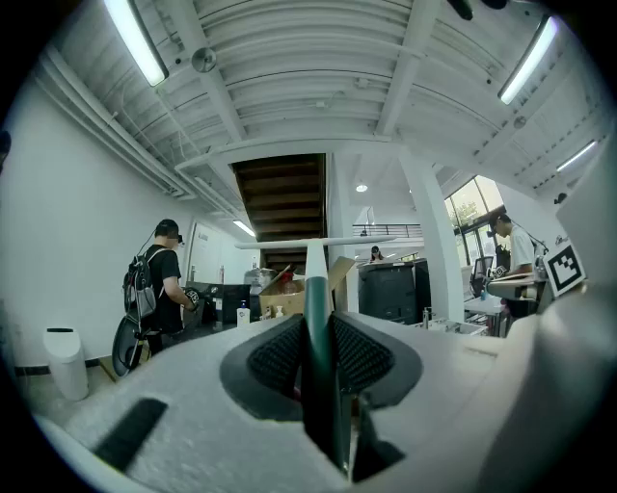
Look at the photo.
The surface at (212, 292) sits 121cm from the camera.
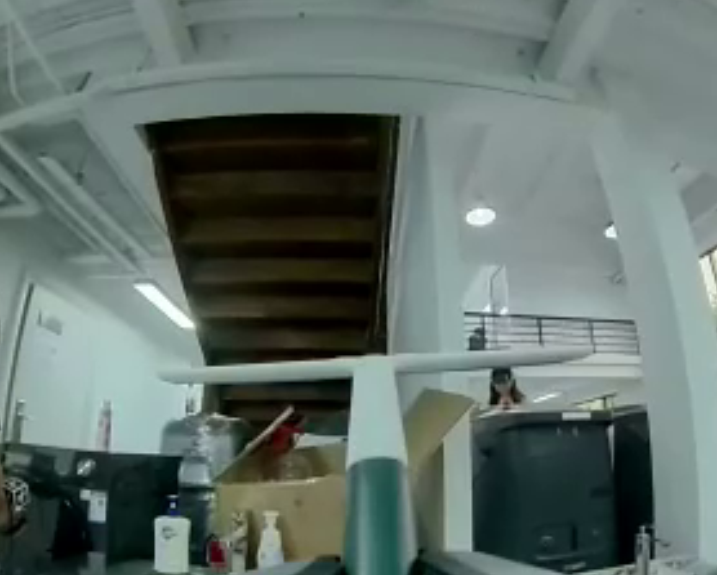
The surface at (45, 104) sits 150cm from the camera.
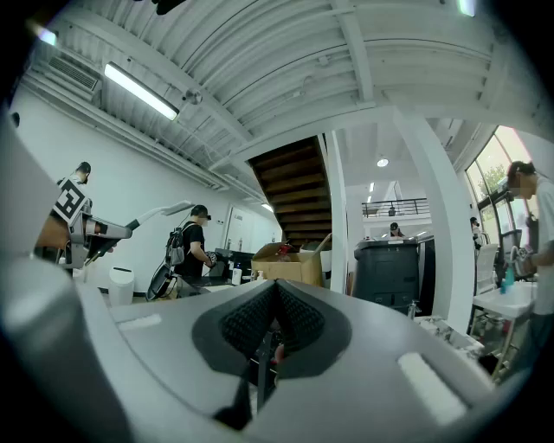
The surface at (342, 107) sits 109cm from the camera.
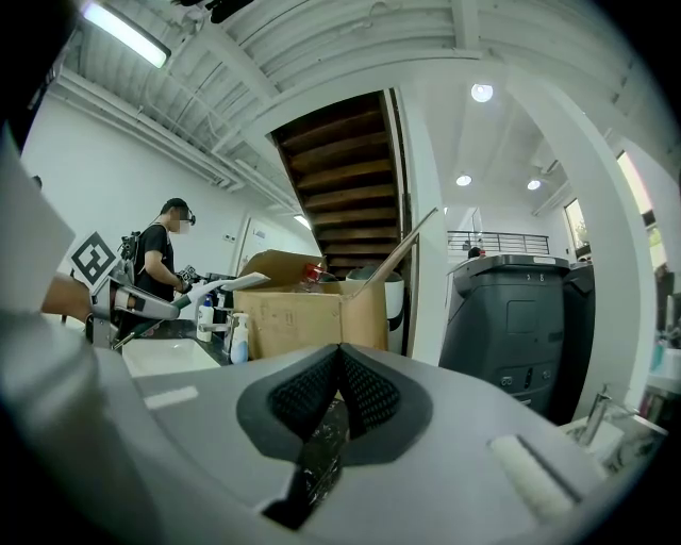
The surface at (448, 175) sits 362cm from the camera.
